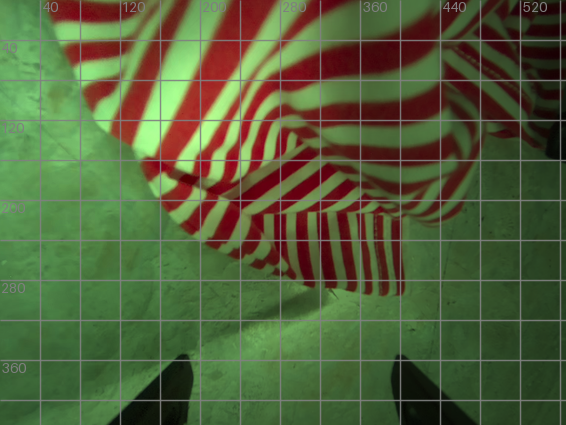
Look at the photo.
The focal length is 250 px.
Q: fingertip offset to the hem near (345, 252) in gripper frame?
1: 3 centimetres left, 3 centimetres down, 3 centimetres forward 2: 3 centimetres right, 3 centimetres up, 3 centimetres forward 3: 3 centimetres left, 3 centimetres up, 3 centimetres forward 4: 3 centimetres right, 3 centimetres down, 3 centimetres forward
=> 2
